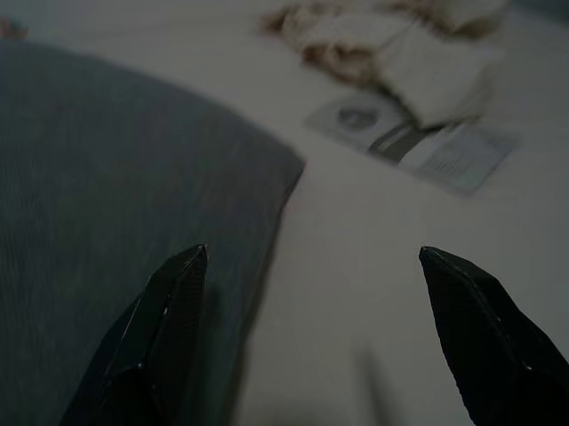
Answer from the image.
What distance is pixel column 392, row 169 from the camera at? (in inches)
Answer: 13.1 in
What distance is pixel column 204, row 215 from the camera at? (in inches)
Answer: 6.7 in
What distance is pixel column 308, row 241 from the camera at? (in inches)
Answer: 10.3 in
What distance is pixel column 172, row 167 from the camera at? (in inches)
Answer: 6.9 in
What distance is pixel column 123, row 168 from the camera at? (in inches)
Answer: 6.3 in
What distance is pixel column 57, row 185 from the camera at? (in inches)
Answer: 5.4 in
